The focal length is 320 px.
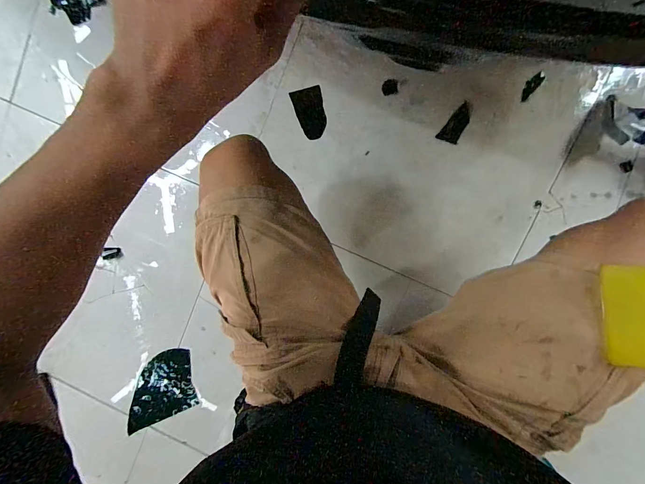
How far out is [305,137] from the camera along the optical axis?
0.685 metres

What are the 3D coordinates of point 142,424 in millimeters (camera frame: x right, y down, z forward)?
(-431, 435, 755)

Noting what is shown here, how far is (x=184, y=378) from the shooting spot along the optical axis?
758 mm

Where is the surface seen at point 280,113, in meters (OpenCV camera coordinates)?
(-0.092, -0.279, 0.685)

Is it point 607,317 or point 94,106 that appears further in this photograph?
point 607,317

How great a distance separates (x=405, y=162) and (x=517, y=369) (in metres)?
0.444

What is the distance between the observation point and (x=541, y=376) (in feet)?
1.132

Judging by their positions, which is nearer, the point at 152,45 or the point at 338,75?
the point at 152,45

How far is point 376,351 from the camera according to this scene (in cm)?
37.1

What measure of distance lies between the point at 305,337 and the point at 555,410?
0.285 m

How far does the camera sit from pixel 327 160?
0.687 metres

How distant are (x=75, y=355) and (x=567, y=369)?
3.217 ft

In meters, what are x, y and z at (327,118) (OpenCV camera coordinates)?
(0.010, -0.266, 0.679)

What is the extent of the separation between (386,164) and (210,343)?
58.3 cm

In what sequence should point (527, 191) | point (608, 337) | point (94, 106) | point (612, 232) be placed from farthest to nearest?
1. point (527, 191)
2. point (612, 232)
3. point (608, 337)
4. point (94, 106)

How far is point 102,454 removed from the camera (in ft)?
2.452

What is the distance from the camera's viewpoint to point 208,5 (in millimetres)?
124

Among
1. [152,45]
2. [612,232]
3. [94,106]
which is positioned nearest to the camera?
[152,45]

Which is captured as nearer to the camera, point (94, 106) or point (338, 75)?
point (94, 106)

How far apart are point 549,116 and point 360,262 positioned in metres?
0.469

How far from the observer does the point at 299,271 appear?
1.331 feet

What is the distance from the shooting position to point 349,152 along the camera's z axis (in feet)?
2.235

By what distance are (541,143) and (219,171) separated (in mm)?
619
